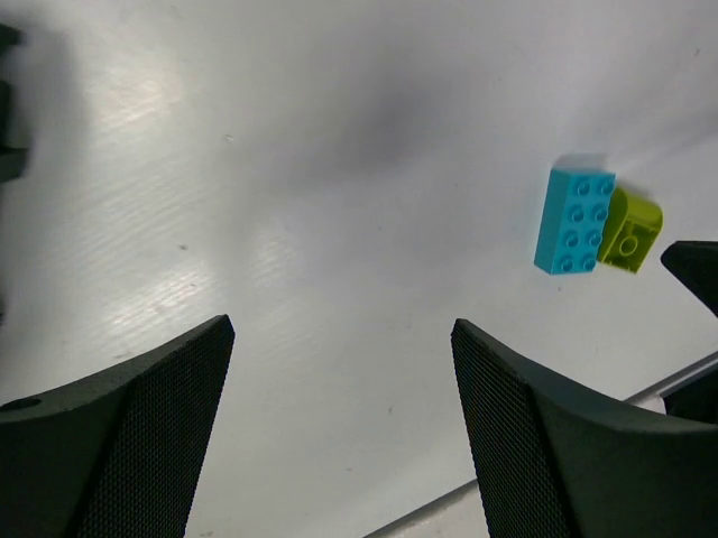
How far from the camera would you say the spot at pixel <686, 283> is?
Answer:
18 centimetres.
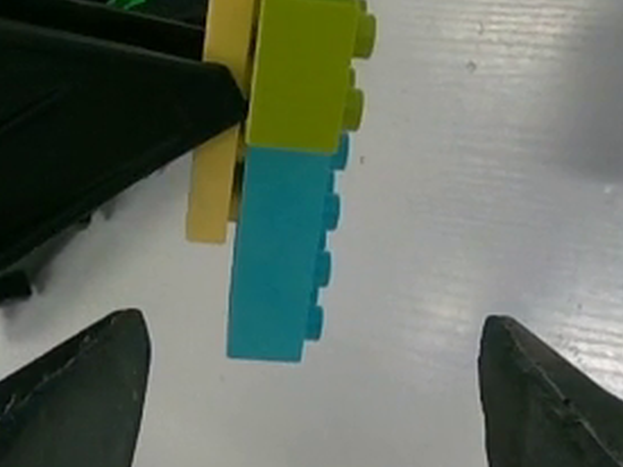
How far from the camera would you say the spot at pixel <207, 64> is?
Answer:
19 centimetres.
